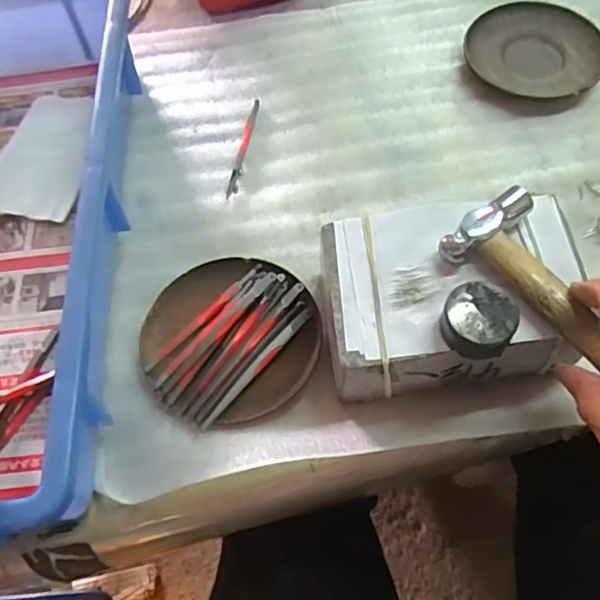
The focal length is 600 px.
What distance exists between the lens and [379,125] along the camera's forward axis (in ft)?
1.587

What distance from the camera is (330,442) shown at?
0.343 m

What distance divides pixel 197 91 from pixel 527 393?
14.48 inches

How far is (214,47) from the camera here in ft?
1.814

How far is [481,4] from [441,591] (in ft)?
2.375

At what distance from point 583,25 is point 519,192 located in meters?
0.264

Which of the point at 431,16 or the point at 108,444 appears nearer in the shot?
the point at 108,444

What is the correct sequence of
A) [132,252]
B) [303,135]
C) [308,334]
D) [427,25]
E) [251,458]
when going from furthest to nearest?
1. [427,25]
2. [303,135]
3. [132,252]
4. [308,334]
5. [251,458]

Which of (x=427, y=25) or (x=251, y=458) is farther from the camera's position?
(x=427, y=25)

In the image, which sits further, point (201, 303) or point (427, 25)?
point (427, 25)

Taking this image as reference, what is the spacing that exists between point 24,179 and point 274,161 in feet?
0.649

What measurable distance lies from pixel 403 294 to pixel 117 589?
704mm

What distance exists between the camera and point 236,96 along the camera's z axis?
51.4 cm

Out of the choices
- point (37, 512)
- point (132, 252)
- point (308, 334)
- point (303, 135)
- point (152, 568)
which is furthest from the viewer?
point (152, 568)

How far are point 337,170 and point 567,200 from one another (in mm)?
173

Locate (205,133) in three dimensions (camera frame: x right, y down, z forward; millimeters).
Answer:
(-78, -138, 495)

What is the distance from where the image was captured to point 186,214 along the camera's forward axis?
1.478ft

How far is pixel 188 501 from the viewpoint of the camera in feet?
1.156

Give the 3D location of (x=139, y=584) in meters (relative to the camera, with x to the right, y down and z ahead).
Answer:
(-0.221, 0.392, 0.822)

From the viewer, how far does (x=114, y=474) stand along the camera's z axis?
13.83 inches

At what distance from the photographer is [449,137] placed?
18.54 inches

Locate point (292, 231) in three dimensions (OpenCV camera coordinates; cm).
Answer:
(-0.5, -5.0, 43.6)

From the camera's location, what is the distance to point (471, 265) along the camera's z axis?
0.346 m
